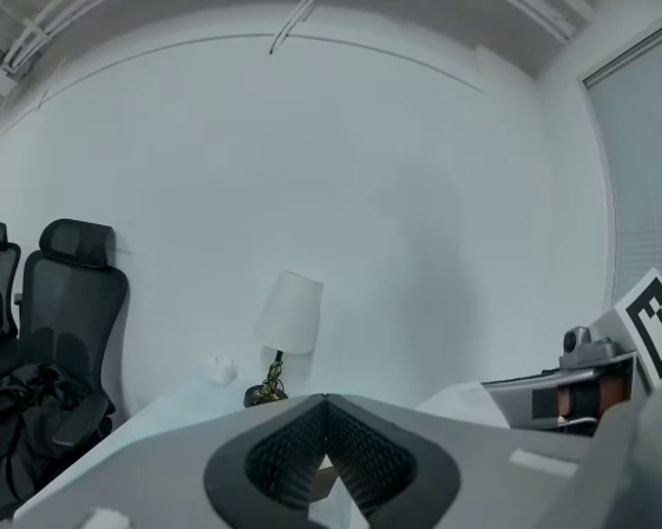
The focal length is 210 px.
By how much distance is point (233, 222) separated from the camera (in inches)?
24.83

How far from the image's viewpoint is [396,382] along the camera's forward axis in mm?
599

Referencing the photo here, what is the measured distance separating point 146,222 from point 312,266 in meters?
0.635

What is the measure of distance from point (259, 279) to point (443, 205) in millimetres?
645

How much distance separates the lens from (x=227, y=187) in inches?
25.17

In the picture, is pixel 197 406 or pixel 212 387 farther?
pixel 212 387

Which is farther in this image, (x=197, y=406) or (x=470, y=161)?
(x=470, y=161)

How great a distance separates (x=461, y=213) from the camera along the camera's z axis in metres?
0.657

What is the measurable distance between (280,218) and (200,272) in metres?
0.312

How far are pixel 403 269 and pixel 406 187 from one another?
270 mm

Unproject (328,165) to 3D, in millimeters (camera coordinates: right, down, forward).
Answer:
(-6, -320, 656)

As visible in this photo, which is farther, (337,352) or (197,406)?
(337,352)

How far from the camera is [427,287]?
24.86 inches

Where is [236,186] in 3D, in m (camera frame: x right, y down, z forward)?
(-0.305, -0.261, 0.641)

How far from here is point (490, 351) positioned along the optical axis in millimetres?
615

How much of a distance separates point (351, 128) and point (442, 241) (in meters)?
0.489

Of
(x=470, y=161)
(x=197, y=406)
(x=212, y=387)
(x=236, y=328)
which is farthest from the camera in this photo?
(x=470, y=161)

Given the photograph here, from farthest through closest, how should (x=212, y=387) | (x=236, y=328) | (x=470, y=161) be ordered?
(x=470, y=161)
(x=236, y=328)
(x=212, y=387)

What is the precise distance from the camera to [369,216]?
64.7 centimetres

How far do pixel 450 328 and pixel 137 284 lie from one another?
1.113 metres

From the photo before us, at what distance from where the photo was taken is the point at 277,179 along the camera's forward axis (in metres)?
0.647

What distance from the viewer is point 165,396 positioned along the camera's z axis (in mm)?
373

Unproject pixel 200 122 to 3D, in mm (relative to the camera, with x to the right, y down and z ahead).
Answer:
(-482, -552, 653)
